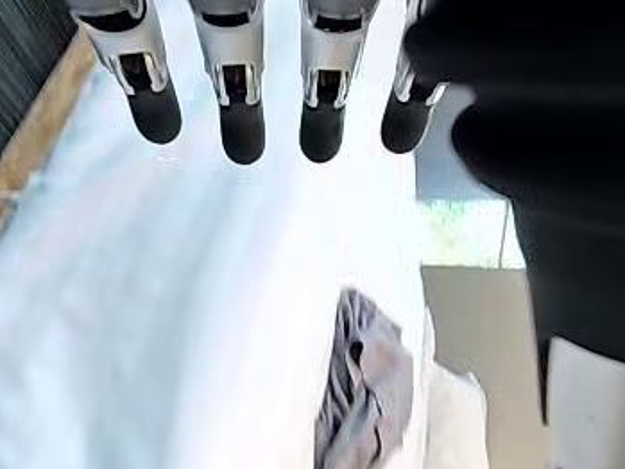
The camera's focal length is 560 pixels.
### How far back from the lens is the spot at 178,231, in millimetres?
417 mm

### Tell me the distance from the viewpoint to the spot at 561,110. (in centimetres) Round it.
6 cm

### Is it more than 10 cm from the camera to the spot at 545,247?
no

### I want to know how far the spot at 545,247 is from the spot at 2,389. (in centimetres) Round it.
37 cm

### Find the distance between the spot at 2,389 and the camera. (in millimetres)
353 mm

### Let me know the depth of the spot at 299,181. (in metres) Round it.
0.47 m

